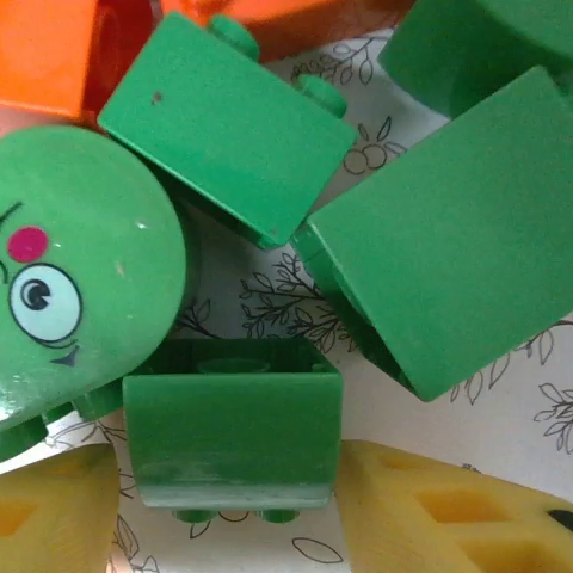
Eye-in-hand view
(1) After turning the image a quarter turn clockwise, would the plain green brick at column 230, row 418 sit above or below the rounded green brick at column 5, row 297?
(a) above
(b) below
Solution: b
(2) In standard image coordinates, where y grows downward, which of the plain green brick at column 230, row 418 or the rounded green brick at column 5, row 297 has the smaller y value?
(a) the plain green brick
(b) the rounded green brick
Solution: b
(3) Suppose a light puff of air blows the plain green brick at column 230, row 418 slightly toward the camera's left. Do the plain green brick at column 230, row 418 and the rounded green brick at column 5, row 297 end up closer together or further apart?
(a) further apart
(b) closer together
Solution: b
